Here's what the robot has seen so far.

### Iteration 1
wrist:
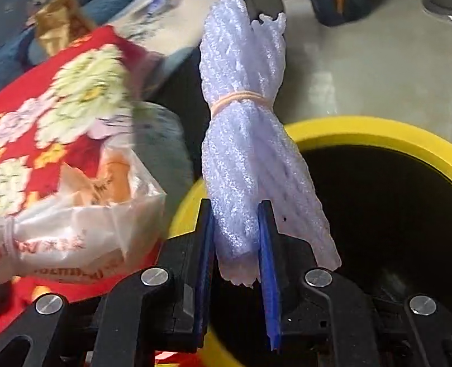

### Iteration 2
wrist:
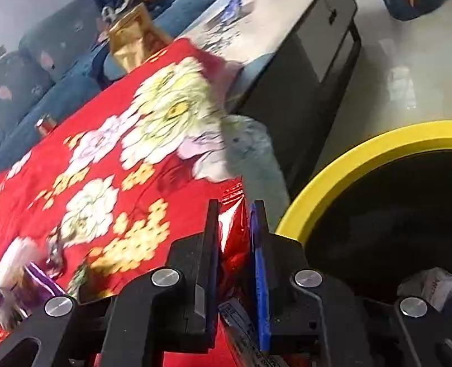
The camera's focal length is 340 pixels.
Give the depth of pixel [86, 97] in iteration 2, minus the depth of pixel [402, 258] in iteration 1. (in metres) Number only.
1.712

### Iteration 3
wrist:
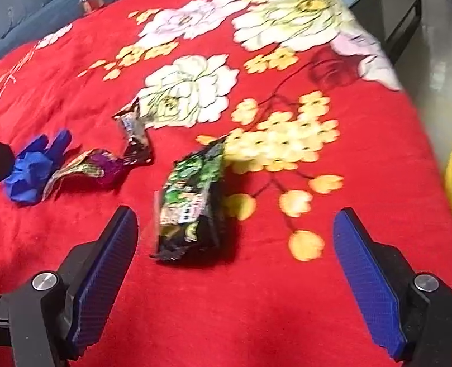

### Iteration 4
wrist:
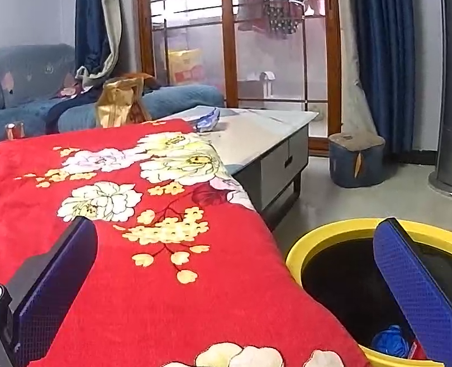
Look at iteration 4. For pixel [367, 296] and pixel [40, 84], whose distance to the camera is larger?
pixel [40, 84]

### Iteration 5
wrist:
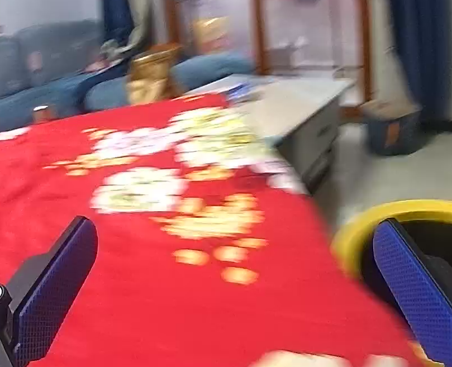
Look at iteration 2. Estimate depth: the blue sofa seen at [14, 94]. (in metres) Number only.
2.285
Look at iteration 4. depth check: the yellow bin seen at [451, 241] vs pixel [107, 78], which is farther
pixel [107, 78]
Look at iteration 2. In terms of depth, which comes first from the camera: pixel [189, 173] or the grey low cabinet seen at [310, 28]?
pixel [189, 173]
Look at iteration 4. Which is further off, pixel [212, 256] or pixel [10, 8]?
pixel [10, 8]
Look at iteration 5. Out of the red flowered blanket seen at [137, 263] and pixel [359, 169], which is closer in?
red flowered blanket seen at [137, 263]
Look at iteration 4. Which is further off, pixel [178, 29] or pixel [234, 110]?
pixel [178, 29]
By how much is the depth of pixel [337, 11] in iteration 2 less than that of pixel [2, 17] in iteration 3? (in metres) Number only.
0.713
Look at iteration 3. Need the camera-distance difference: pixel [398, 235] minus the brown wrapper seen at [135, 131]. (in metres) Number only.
-0.110
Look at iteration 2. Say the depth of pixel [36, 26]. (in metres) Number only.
2.466
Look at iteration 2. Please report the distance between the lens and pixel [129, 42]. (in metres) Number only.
0.996
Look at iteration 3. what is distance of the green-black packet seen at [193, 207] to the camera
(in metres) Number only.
0.199
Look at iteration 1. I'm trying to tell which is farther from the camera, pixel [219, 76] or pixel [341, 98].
pixel [341, 98]
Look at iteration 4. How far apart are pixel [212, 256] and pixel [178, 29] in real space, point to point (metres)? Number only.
2.717
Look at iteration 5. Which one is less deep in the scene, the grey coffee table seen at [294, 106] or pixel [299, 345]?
pixel [299, 345]
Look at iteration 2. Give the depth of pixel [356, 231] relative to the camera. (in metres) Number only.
0.323
